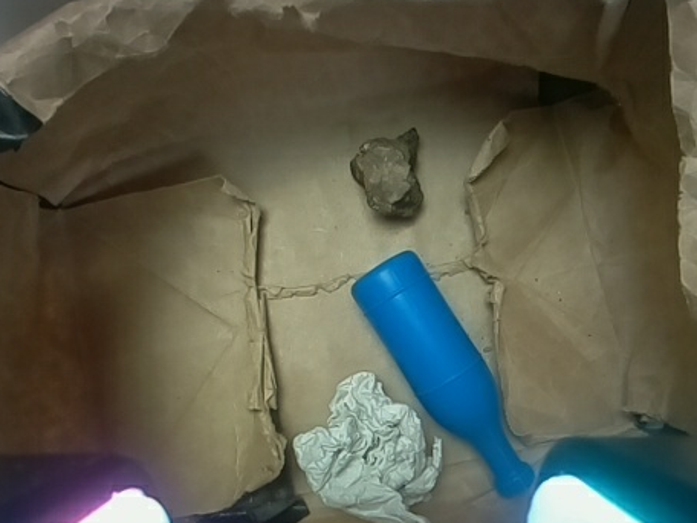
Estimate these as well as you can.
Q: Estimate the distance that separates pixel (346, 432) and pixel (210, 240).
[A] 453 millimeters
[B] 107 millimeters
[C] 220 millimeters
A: B
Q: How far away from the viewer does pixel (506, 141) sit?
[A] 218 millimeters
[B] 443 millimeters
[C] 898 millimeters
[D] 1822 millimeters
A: A
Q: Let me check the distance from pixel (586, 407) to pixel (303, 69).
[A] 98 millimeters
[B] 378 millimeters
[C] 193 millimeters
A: C
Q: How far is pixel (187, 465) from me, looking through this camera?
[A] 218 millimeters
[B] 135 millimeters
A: A
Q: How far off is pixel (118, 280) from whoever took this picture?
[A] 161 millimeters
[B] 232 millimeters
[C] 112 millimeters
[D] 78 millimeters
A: B
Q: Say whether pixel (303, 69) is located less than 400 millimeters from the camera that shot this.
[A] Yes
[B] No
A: A
